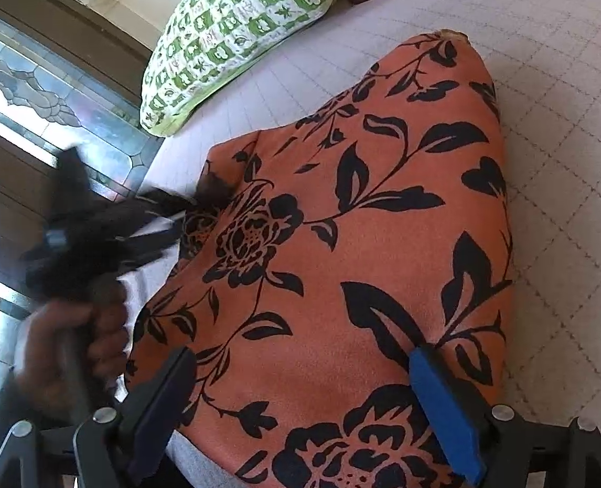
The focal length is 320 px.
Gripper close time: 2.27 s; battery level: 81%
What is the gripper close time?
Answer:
The gripper close time is 2.27 s.
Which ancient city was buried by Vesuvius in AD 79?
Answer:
Pompeii was buried by the eruption of Vesuvius in AD 79.
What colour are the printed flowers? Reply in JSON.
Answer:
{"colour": "black"}
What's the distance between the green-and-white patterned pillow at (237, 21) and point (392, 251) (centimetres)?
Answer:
51.2cm.
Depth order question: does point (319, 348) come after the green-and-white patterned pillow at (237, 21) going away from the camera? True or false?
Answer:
False.
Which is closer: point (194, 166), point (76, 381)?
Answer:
Point (76, 381).
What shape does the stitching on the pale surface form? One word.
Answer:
Diamonds
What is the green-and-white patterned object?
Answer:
A pillow
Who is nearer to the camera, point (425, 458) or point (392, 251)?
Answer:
Point (425, 458).
